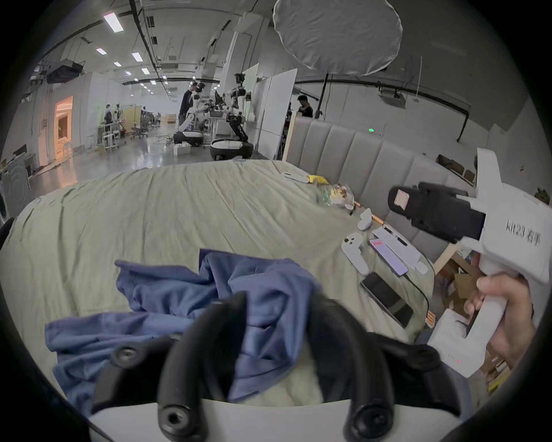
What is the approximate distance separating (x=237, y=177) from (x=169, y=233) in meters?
0.45

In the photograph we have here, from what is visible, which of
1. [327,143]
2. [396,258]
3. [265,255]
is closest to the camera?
[265,255]

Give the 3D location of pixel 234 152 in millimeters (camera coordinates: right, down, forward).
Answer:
(-664, -1100, 2387)

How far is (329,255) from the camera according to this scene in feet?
1.33

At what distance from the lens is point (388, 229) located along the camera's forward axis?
0.57m

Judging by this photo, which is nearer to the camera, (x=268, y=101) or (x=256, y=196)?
(x=256, y=196)

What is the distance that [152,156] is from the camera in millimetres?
2486

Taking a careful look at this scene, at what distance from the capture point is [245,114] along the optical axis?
3.01m

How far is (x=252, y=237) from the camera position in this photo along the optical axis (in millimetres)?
402

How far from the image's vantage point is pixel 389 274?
385mm

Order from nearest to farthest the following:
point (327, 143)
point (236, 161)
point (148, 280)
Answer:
1. point (148, 280)
2. point (327, 143)
3. point (236, 161)

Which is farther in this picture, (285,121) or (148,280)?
(285,121)

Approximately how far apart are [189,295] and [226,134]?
5.04 metres

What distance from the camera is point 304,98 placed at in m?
3.27

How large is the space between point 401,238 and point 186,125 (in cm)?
415.6

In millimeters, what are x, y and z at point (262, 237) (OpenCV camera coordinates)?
(-33, 41, 410)

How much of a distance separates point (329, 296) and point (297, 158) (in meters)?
0.94

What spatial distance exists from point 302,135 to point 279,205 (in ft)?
2.15

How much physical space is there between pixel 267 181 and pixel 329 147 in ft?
1.36

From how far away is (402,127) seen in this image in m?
4.19

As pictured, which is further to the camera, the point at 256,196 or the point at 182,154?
the point at 182,154

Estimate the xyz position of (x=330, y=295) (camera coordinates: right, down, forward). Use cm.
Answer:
(11.1, 15.1, 30.2)

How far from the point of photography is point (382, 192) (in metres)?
0.64
